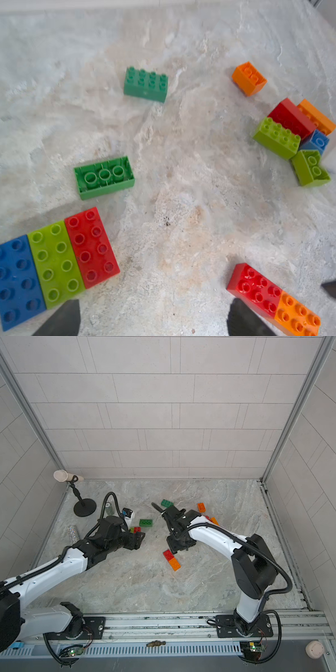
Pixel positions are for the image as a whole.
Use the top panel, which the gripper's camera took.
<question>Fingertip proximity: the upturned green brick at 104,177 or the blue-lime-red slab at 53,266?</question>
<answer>The blue-lime-red slab.</answer>
